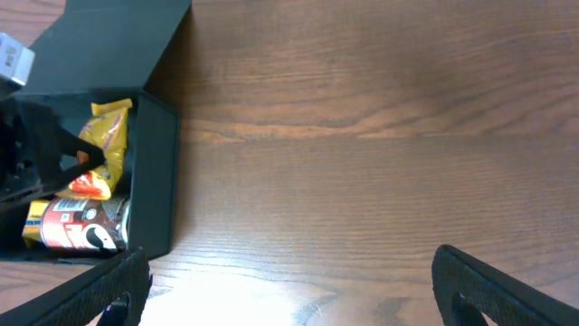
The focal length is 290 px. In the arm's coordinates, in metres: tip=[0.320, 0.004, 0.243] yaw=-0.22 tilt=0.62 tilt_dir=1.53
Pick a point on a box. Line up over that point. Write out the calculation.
Box: at (99, 49)
Where the gripper would land: (315, 231)
Gap right in the picture ≈ -0.262 m
Gap up in the picture ≈ 0.217 m
Picture right, in the arm's axes = (cos(yaw), sin(yaw)) = (cos(-0.22), sin(-0.22)) = (0.976, -0.218)
Picture up, in the arm's axes = (-sin(yaw), cos(yaw)) = (0.218, 0.976)
Move = gap right × picture right + gap up × picture up = -0.262 × (0.976, -0.218) + 0.217 × (0.218, 0.976) = (-0.208, 0.269) m
Goal = tip + move = (0.320, 0.004) + (-0.208, 0.269) = (0.112, 0.273) m
Distance to move = √((-0.208)² + 0.269²) = 0.340 m
Lined up already (within 0.02 m)? 0.340 ≥ 0.02, so no
